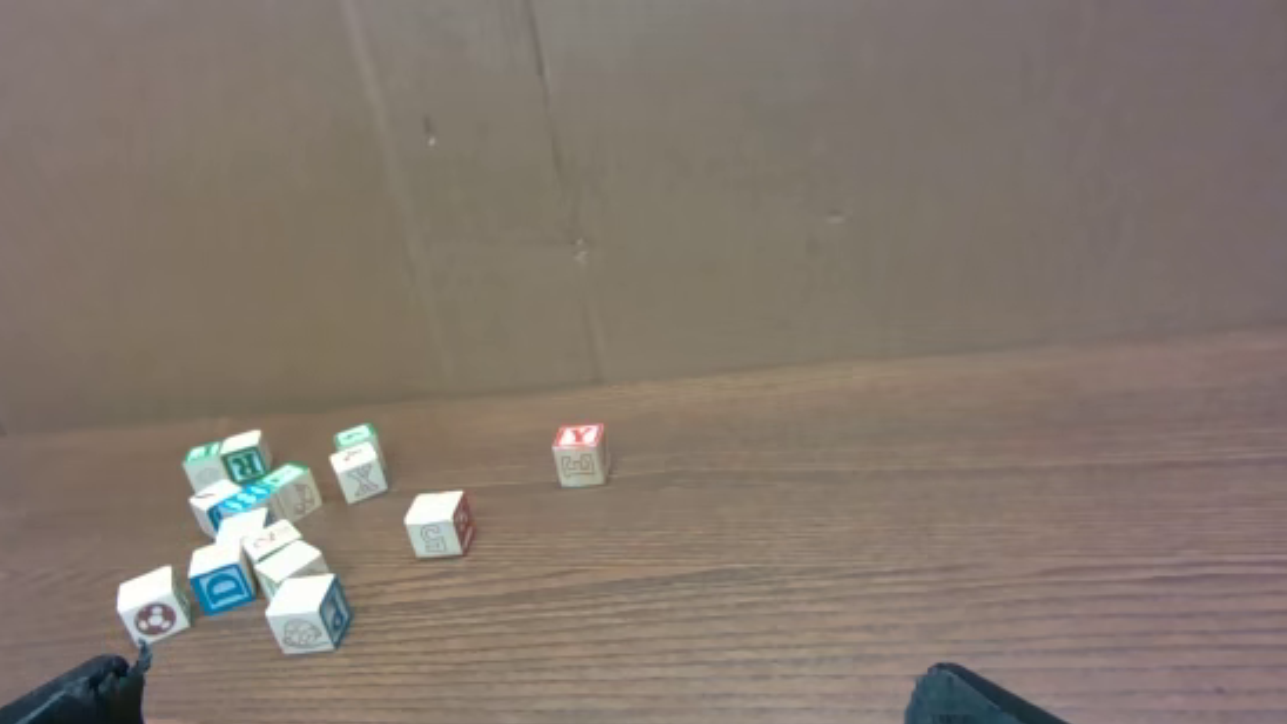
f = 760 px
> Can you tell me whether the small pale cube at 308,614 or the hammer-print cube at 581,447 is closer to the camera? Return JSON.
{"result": "small pale cube"}
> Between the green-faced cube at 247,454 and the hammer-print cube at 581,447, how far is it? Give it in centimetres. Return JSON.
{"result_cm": 28.8}
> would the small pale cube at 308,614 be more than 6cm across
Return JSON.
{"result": false}
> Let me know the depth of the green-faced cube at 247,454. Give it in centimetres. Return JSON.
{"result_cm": 61.2}
